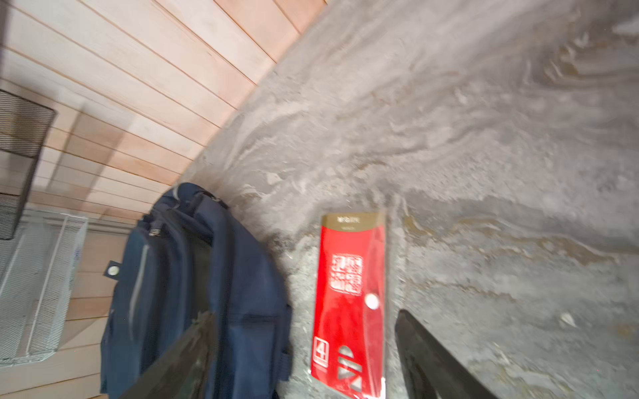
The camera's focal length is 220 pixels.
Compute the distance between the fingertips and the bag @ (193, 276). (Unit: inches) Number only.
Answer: 8
